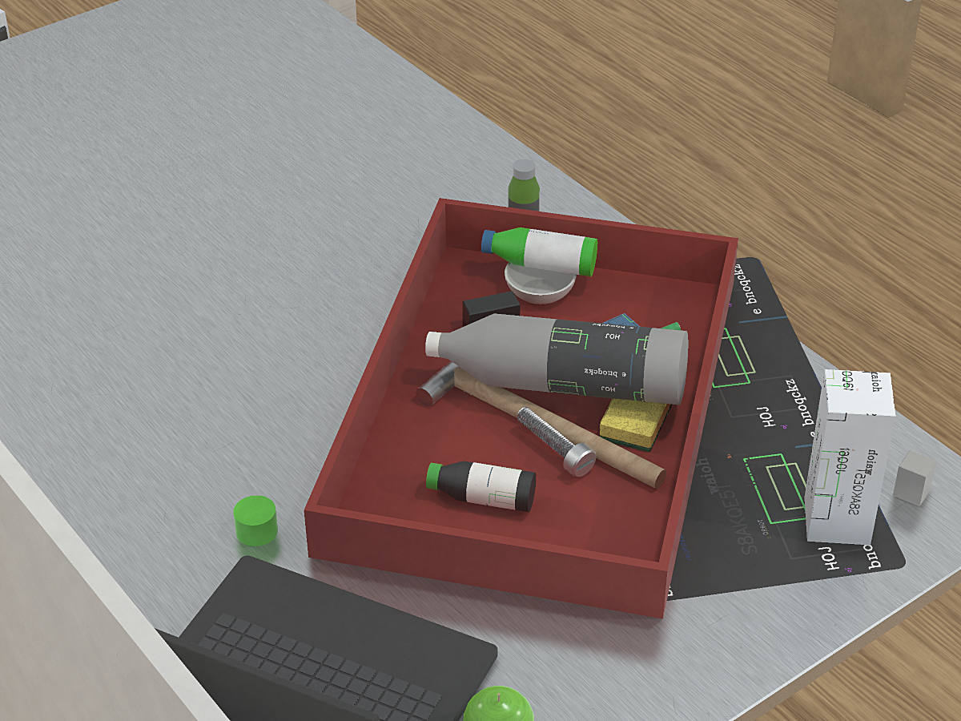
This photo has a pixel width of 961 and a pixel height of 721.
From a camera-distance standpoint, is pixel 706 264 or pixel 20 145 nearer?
pixel 706 264

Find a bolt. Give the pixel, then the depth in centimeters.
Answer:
[572,453], 209.1 centimeters

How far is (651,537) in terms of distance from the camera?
2042 mm

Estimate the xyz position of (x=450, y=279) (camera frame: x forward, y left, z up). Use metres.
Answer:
(2.403, 0.040, 0.108)

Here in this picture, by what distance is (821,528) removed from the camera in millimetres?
2025

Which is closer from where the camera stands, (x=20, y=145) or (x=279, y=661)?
(x=279, y=661)

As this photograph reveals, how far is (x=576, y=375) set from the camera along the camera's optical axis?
83.79 inches

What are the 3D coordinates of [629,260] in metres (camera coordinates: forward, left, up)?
(2.399, -0.198, 0.132)

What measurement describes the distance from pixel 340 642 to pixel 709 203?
2397mm

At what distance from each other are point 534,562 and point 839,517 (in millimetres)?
350

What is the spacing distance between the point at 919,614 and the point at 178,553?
161.5cm

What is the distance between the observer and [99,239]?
97.59 inches

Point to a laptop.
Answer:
(324, 653)

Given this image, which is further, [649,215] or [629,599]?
[649,215]

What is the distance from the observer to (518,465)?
6.996 ft

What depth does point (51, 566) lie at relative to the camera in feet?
5.278

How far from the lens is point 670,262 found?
2386mm

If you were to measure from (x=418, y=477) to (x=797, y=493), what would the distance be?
0.440 m

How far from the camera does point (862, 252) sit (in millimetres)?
3979
